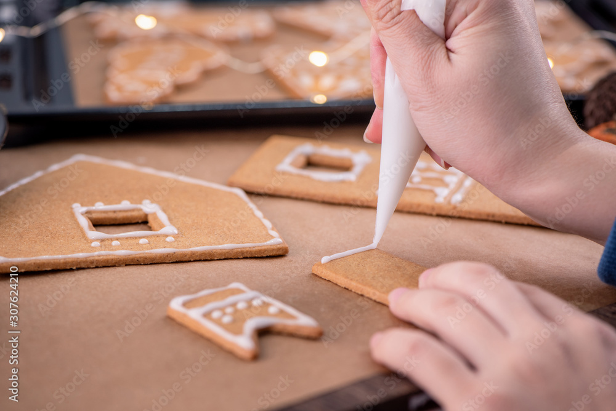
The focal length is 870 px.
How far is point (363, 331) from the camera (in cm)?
33.1
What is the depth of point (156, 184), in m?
0.447
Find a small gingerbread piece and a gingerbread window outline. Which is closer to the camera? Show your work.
Small gingerbread piece: at (239, 318), depth ≈ 32.8 cm
Gingerbread window outline: at (124, 207), depth ≈ 41.6 cm
Comparison: 32.8 < 41.6
Closer: small gingerbread piece
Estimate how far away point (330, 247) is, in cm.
40.2
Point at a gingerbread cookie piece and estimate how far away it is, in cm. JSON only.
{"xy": [363, 178], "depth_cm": 47.3}
